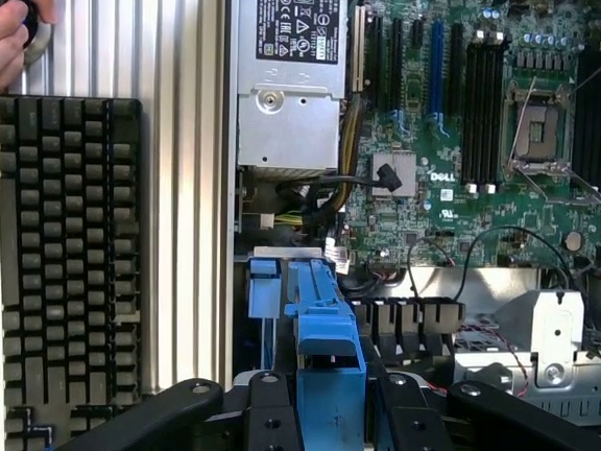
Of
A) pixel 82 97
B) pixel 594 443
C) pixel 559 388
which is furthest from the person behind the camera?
pixel 82 97

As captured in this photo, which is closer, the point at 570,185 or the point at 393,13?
the point at 393,13

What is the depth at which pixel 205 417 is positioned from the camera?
0.099 meters

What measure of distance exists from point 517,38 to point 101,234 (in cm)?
45.7

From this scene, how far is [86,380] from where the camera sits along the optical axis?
0.381 metres

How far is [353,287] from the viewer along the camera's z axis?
1.357ft

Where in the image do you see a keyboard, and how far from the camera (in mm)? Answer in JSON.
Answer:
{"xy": [63, 271], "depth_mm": 372}

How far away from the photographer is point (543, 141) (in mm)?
438

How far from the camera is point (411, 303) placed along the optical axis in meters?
0.356

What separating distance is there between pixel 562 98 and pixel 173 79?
40.6 centimetres

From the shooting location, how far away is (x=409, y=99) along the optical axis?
419 millimetres

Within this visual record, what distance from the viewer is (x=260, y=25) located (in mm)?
249

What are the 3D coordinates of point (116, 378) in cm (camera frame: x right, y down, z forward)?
(-17.6, 14.6, 38.3)

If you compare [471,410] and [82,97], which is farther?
[82,97]

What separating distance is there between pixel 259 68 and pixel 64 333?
11.90 inches

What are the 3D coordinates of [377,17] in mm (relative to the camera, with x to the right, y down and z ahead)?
(74, -203, 403)

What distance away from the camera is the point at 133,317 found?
0.388 meters

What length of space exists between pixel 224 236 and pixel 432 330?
0.206 m
